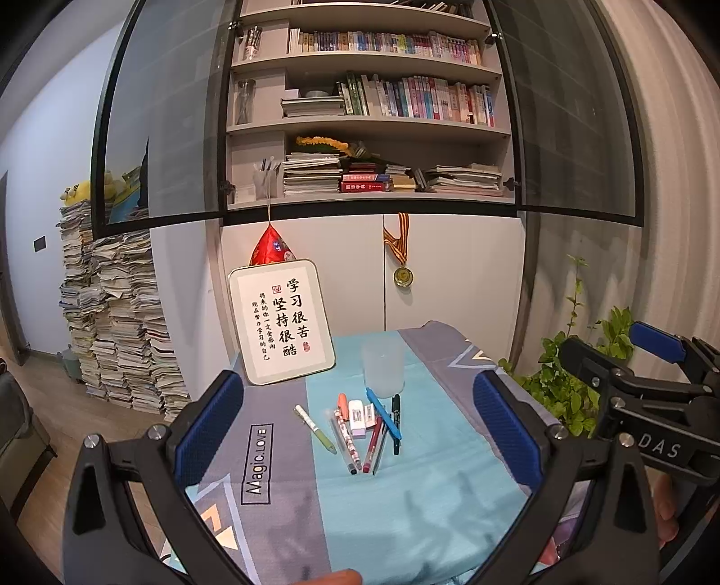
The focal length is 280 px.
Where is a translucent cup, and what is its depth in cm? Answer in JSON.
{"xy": [383, 354], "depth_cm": 45.2}
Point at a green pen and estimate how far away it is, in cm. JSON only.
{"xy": [318, 433], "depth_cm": 38.7}
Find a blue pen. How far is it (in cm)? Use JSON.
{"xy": [393, 429], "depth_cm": 37.5}
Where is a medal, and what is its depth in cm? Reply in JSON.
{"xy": [398, 244], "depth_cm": 84.1}
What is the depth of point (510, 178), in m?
0.852
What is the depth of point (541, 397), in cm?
56.3
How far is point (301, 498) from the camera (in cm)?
26.9
